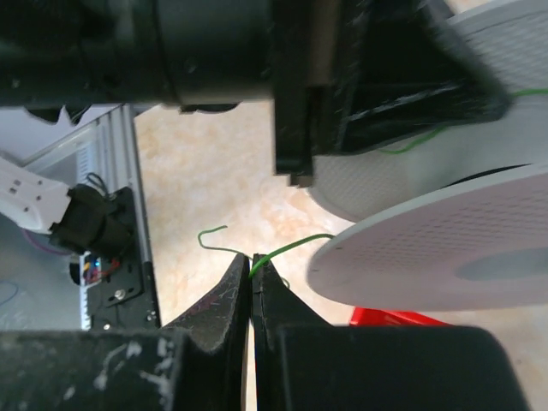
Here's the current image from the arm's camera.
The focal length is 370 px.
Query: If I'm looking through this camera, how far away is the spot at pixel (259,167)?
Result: 56.0cm.
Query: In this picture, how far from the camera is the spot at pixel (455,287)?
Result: 20.7cm.
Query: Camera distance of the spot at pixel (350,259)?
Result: 15.7cm.
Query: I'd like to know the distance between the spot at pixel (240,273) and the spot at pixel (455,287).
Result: 14.7cm.
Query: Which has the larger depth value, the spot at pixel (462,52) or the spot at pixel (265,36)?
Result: The spot at pixel (462,52).
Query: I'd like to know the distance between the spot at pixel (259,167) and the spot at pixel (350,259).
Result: 41.5cm.
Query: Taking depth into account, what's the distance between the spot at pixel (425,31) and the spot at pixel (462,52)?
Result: 2.4cm.
